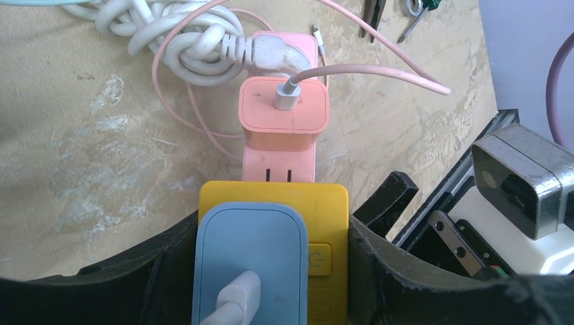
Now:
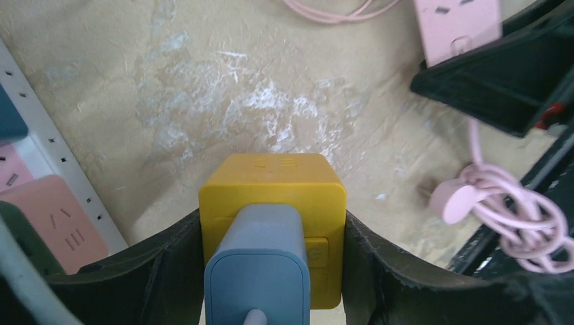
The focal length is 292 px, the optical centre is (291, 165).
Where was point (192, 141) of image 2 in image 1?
[107, 215]
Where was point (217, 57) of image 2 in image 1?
[151, 142]
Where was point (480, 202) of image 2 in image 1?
hidden
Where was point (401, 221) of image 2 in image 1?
hidden
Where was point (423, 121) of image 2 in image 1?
hidden
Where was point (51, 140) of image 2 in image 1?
out of view
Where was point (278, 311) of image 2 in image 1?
moved
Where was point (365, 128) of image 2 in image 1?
hidden
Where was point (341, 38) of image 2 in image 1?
hidden
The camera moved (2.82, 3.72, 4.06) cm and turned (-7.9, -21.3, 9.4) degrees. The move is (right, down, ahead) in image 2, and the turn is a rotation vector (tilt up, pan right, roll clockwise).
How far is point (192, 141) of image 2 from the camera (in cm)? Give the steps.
Same point in image 1: (107, 215)
Lens distortion: small
Without the rotation = (107, 215) rotated by (7.9, 21.3, -9.4) degrees = (242, 187)
Shift in x = 242 − 192 = 50 px
Pixels from centre = 242 − 291 = -49 px
Depth = (focal length × move right − pixels from centre × move ahead) ÷ shift = (292 × 2.82 − (-49) × 4.06) ÷ 50 = (823.44 − (-198.94)) ÷ 50 = 1022.38 ÷ 50 = 20.4 cm
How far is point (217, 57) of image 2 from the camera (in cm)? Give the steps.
Same point in image 1: (151, 142)
Lens distortion: small
Without the rotation = (151, 142) rotated by (7.9, 21.3, -9.4) degrees = (263, 118)
Shift in y = 118 − 57 = 61 px
Pixels from centre = 118 − 165 = -47 px
Depth = (focal length × move down − pixels from centre × move ahead) ÷ shift = (292 × 3.72 − (-47) × 4.06) ÷ 61 = (1086.24 − (-190.82)) ÷ 61 = 1277.06 ÷ 61 = 20.9 cm
